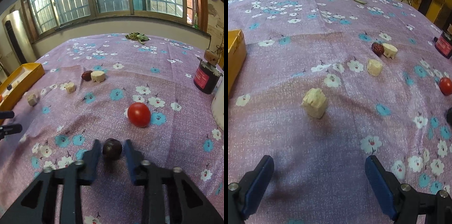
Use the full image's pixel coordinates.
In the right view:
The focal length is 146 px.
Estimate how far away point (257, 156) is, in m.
0.125
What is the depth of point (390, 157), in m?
0.126
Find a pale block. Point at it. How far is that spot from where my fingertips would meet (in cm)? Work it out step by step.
Where the fingertips would meet: pixel (318, 156), depth ≈ 13.1 cm
Pale block: pixel (314, 102), depth ≈ 13.1 cm
Forward = object depth - fingertip depth = 13.1 - 13.1 = 0.0 cm
Right of the fingertips ≈ -0.3 cm
Down from the fingertips ≈ -4.9 cm
Distance = √(forward² + right² + down²) = √(0.0² + (-0.3)² + (-4.9)²) = 4.9 cm
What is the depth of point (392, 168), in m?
0.121
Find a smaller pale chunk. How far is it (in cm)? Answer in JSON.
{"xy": [375, 67], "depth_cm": 17.1}
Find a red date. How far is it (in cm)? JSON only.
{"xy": [377, 48], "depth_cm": 18.7}
